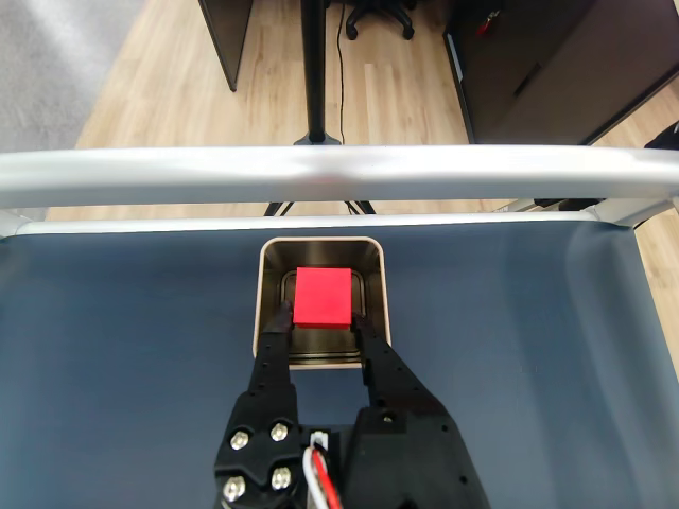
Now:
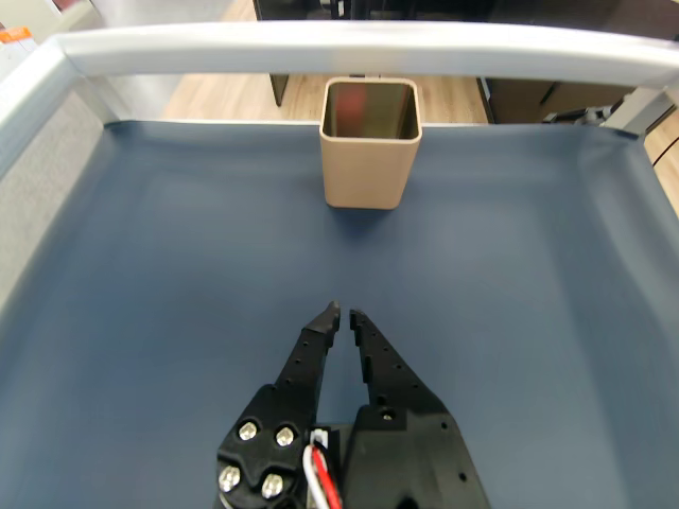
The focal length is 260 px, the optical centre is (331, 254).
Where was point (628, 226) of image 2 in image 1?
[610, 351]
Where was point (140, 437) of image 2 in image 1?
out of view
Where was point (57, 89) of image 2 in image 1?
out of view
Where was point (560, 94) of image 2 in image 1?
[535, 88]
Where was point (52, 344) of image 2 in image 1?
out of view
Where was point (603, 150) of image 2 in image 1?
[589, 249]
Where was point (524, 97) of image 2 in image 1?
[498, 84]
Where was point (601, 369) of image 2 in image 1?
out of view
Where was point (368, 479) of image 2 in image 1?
on the gripper
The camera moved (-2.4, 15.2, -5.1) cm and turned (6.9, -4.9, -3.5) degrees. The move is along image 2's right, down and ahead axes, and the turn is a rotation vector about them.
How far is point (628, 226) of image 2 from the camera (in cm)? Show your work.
Match in image 1: (610, 351)
Lens distortion: small
With the camera's turn undone = (610, 351) rotated by (-6.9, 4.9, 3.5) degrees = (675, 423)
Disparity in y = 423 - 226 = 197 px
Pixels from centre = 423 - 254 = 169 px
Depth = (focal length · move down - pixels from centre · move ahead) / disparity = (260 · 15.2 - 169 · (-5.1)) / 197 = (3952 - (-861.9)) / 197 = 4813.9 / 197 = 24.4 cm
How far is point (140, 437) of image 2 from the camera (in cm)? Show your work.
Match in image 1: out of view, so can't triangulate
Estimated depth ≈ 18.0 cm
